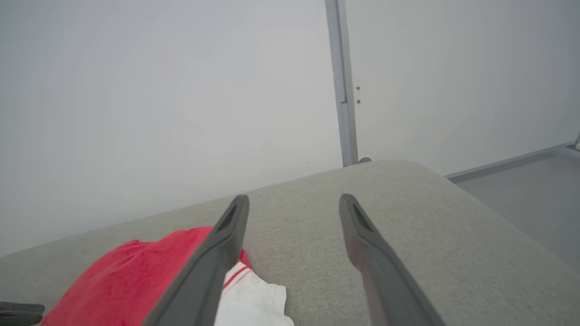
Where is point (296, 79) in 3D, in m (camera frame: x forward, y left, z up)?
(0.557, -0.019, 0.204)

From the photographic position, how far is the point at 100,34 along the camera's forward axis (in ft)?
1.468

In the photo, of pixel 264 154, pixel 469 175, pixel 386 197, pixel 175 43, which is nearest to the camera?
pixel 386 197

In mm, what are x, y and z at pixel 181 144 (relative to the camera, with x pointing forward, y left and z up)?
(570, 274, 45)

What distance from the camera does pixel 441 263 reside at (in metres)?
0.252

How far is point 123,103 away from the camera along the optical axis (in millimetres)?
507

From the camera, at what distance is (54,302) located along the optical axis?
0.301m

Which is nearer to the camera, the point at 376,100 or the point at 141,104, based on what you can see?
the point at 141,104

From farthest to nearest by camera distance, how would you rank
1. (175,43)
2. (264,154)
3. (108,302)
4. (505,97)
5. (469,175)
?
(469,175) → (505,97) → (264,154) → (175,43) → (108,302)

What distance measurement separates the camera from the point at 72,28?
434 mm

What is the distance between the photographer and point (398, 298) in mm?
60

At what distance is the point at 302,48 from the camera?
0.530m

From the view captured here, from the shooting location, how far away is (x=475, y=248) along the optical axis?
263 mm

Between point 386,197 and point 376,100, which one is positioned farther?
point 376,100

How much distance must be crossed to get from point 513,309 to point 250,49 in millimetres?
592

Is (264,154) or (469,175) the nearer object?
(264,154)

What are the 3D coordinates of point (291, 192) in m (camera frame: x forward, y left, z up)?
(0.440, -0.006, -0.061)

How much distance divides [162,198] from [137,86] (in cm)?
29.8

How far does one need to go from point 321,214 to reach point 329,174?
5.67 inches

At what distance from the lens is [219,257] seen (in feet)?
0.249

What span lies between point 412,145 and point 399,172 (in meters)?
0.383

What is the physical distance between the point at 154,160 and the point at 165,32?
30.3cm

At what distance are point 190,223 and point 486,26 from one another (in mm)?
967
